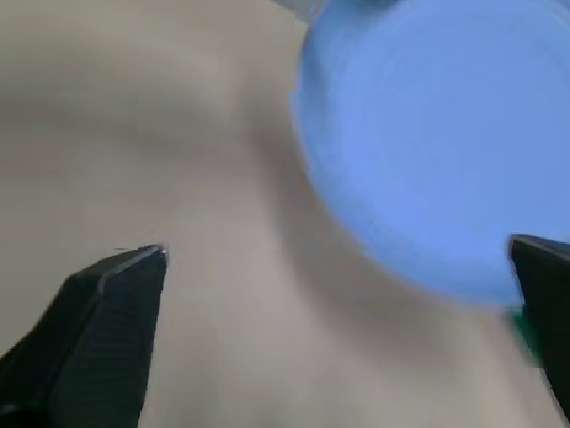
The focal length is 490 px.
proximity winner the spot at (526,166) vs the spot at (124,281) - The spot at (124,281)
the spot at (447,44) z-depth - 270mm
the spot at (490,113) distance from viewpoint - 263mm
